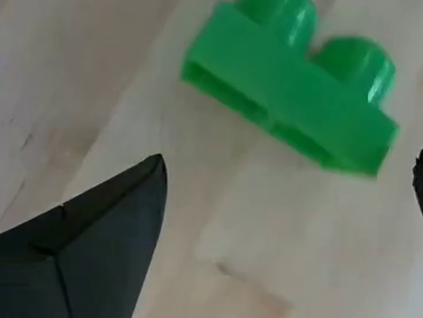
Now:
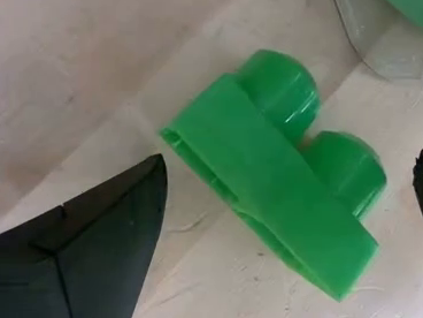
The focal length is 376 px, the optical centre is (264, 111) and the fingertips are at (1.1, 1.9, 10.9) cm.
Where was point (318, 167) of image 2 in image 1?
[331, 68]
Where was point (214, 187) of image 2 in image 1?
[242, 111]
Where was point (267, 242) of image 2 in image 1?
[301, 150]
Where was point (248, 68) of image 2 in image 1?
out of view
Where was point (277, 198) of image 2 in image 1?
[301, 103]
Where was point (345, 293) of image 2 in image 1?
[378, 167]
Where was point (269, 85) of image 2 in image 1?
[268, 6]
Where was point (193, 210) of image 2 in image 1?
[230, 138]
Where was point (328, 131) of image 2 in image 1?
[333, 36]
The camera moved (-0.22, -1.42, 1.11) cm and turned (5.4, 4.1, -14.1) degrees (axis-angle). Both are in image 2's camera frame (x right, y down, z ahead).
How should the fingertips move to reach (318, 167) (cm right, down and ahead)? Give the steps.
In image 1: (331, 68)
Lens distortion: small
Corrected for the turn = (331, 68) rotated by (-5.4, -4.1, 14.1) degrees = (308, 118)
Shift in y = 118 - 167 = -49 px
Pixels from centre = 118 - 111 = 7 px
Depth = (focal length × move down - pixels from centre × move ahead) / shift = (376 × (-1.42) - 7 × 1.11) / (-49) = (-533.92 - 7.77) / (-49) = -541.69 / (-49) = 11.1 cm
Right of the camera = (x - centre x) × depth / focal length = (318 - 264) × 11.1 / 376 = 1.6 cm
Down from the camera = (y - centre y) × depth / focal length = (167 - 111) × 11.1 / 376 = 1.7 cm
From the fingertips = (right, down, depth) - fingertips = (1.6, 1.7, 11.1) - (1.1, 1.9, 10.9) = (0.5, -0.2, 0.2) cm
Would closing now pinch that exact spot? yes
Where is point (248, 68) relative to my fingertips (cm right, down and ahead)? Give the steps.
In image 1: out of view, so can't triangulate
Depth by eye ≈ 10.8 cm
Right of the camera = (x - centre x) × depth / focal length = (248 - 264) × 10.8 / 376 = -0.5 cm
Down from the camera = (y - centre y) × depth / focal length = (68 - 111) × 10.8 / 376 = -1.2 cm
From the fingertips = (right, down, depth) - fingertips = (-0.5, -1.2, 10.8) - (1.1, 1.9, 10.9) = (-1.6, -3.1, -0.1) cm
Would closing now pinch that exact spot? no
